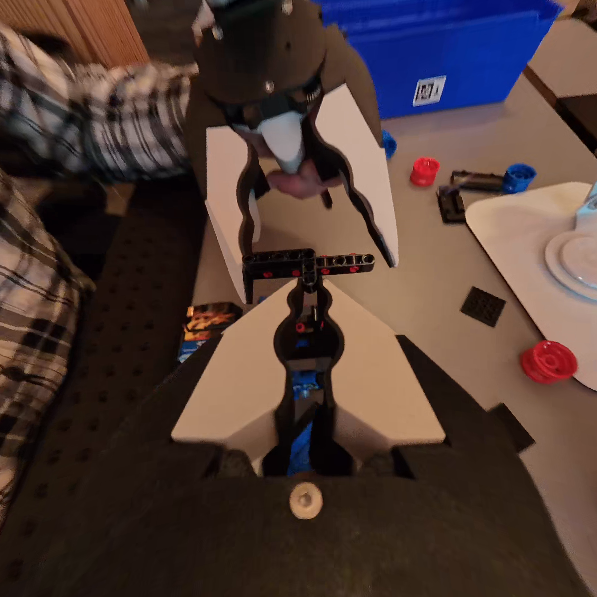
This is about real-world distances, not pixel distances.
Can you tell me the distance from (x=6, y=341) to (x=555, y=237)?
19.31 inches

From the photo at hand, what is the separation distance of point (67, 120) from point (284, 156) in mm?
277

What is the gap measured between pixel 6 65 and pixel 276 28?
27.7cm

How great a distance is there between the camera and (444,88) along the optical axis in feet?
1.315

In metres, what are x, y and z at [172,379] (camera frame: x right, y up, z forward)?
(-0.035, -0.023, 0.079)

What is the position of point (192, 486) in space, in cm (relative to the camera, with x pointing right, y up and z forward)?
(-1.9, -3.5, 5.1)

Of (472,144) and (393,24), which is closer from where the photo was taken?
(472,144)

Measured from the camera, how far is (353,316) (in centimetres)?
10.2

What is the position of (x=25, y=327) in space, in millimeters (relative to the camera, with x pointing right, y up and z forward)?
(-204, -23, 219)

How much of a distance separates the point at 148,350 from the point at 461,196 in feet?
1.227

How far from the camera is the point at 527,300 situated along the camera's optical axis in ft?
0.834

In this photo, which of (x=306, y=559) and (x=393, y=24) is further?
(x=393, y=24)

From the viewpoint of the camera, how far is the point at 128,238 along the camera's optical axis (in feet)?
1.073

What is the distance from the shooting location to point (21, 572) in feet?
0.590

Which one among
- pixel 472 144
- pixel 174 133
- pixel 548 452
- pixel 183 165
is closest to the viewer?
pixel 548 452

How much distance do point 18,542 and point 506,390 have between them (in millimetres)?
370

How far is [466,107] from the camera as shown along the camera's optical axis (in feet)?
1.410

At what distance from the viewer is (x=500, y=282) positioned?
10.68 inches

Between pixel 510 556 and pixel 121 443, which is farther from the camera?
pixel 121 443

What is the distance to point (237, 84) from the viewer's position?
161mm

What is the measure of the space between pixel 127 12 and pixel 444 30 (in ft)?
2.049

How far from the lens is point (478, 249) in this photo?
0.295m

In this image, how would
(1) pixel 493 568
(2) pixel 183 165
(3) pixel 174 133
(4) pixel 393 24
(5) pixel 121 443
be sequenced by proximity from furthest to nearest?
(4) pixel 393 24 → (2) pixel 183 165 → (3) pixel 174 133 → (5) pixel 121 443 → (1) pixel 493 568
